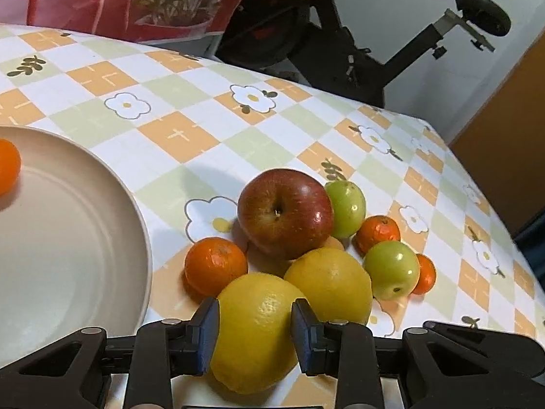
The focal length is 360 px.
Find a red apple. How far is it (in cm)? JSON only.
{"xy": [286, 213], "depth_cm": 22.9}
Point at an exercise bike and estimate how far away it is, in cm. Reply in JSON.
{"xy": [270, 29], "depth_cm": 125.6}
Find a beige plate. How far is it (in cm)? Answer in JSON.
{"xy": [13, 272], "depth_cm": 17.3}
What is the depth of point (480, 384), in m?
0.062
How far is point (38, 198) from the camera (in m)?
0.207
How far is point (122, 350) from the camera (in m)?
0.095
